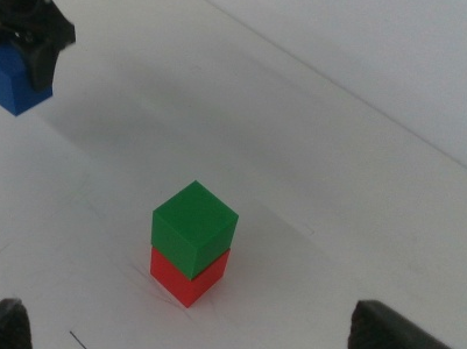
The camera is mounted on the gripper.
**Please report the left/right offset of the blue cube seen at 5,78 from the gripper.
1) 6.1 inches to the left
2) 6.1 inches to the right**
1) 6.1 inches to the left

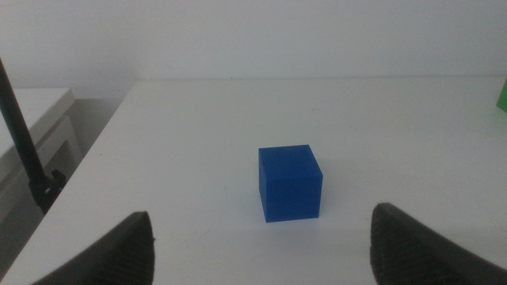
**Please report the left/right offset of the black stand seen at 46,186 from the gripper.
1) 10.7 inches to the left
2) 10.7 inches to the right**
1) 10.7 inches to the left

